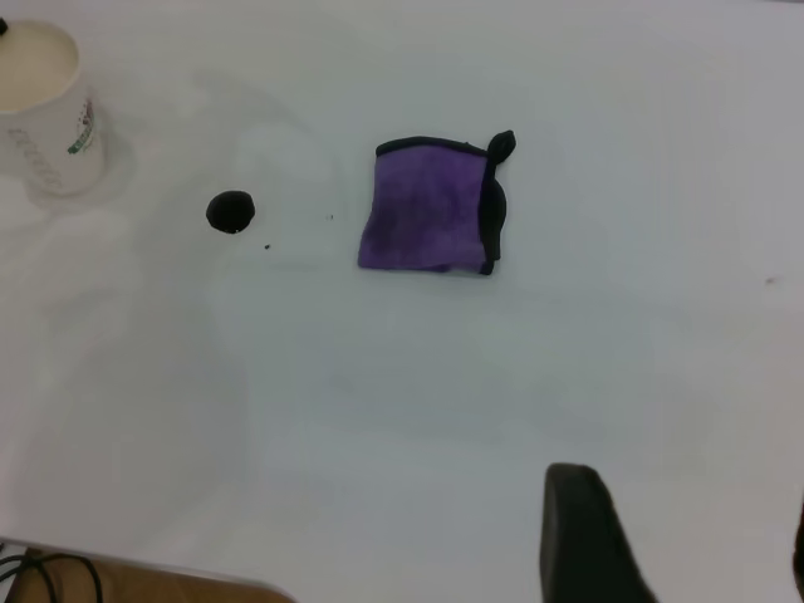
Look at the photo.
- Looking at the rag at <427, 225>, how wide is it?
- 10.3 cm
- Looking at the stain at <230, 211>, how wide is it?
- 3.9 cm
- I'd like the distance from the camera to the rag at <427, 225>.
- 57.8 cm
- How far off is the stain at <230, 211> from whoever took this picture?
- 61.0 cm
- Find the depth of the cup at <45, 118>.
- 53.6 cm
